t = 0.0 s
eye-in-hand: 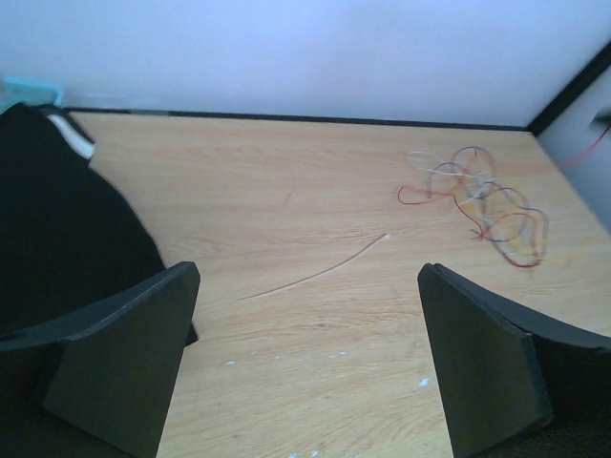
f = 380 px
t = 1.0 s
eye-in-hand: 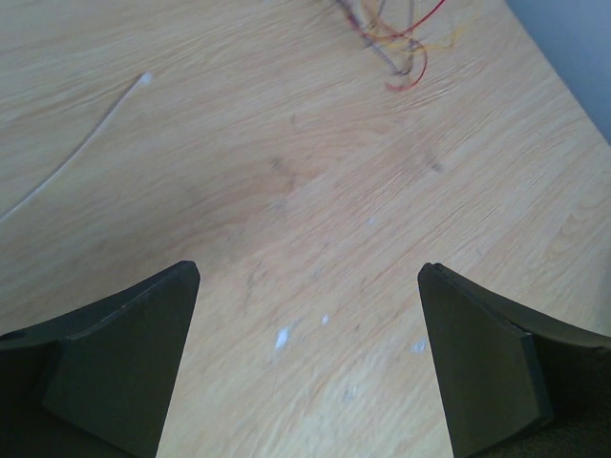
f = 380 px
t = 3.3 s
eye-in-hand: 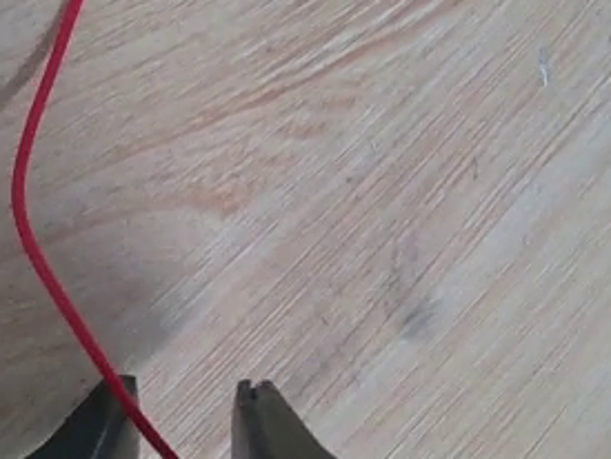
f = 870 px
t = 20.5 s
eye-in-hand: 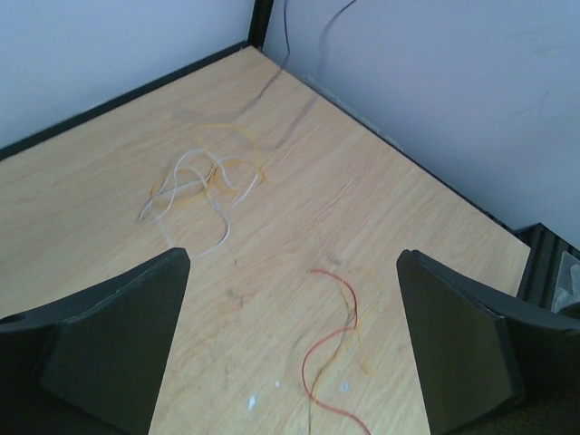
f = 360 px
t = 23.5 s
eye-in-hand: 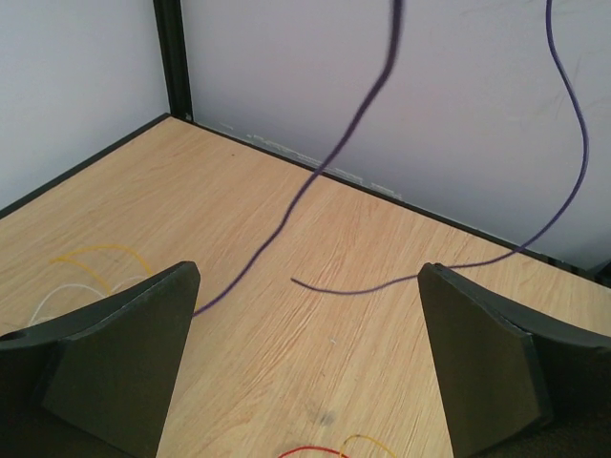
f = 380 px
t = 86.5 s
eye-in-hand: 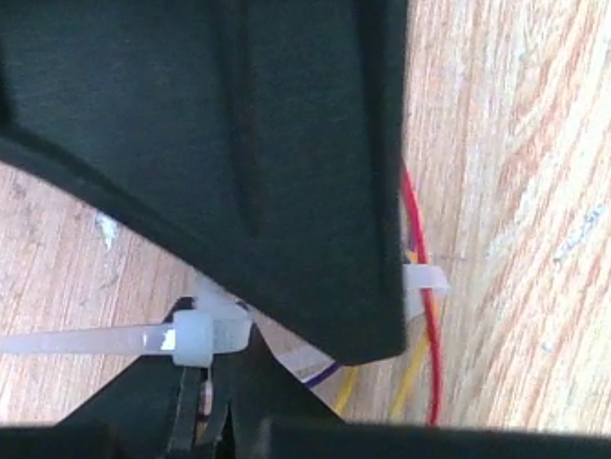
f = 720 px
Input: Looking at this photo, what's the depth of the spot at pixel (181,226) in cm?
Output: 10.9 cm
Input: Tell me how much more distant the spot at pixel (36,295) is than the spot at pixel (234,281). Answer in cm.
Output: 10.8 cm
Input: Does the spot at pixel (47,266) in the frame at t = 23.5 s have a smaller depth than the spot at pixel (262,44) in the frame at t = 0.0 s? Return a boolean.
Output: true
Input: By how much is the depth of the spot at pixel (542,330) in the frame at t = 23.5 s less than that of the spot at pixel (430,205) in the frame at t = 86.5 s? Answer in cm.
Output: 9.5 cm
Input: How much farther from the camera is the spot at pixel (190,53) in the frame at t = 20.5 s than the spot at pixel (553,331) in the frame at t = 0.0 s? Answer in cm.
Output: 61.4 cm
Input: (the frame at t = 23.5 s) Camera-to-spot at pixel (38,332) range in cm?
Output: 7.7 cm
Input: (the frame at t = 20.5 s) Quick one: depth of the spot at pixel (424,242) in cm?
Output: 59.7 cm
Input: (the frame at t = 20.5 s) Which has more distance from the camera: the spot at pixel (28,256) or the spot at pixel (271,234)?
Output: the spot at pixel (271,234)
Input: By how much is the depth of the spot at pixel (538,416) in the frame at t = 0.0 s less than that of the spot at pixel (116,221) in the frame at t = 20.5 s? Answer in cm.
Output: 40.1 cm
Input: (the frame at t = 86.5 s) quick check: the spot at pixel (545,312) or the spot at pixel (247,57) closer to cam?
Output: the spot at pixel (247,57)
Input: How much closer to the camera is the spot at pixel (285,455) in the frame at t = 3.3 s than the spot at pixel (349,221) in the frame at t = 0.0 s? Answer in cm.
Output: 46.0 cm
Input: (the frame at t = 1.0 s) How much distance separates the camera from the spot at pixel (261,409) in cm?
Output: 23.7 cm
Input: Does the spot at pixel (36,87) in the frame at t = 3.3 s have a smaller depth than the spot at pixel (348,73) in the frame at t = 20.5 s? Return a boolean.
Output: true
